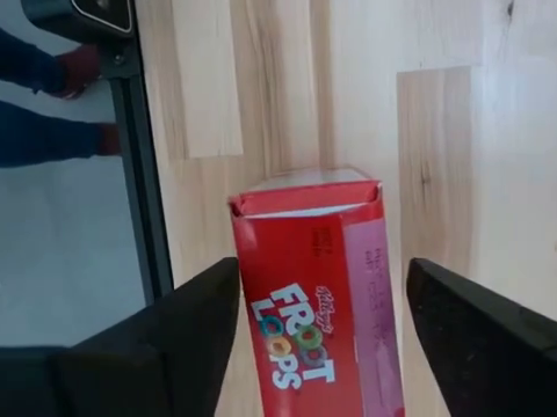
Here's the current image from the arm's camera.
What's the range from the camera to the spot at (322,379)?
Around 9.9 centimetres.
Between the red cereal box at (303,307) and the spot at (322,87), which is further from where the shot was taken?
The spot at (322,87), it's more distant.
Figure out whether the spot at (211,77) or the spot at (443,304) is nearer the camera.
The spot at (443,304) is closer to the camera.
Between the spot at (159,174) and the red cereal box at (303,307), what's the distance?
Just about 16.1 centimetres.
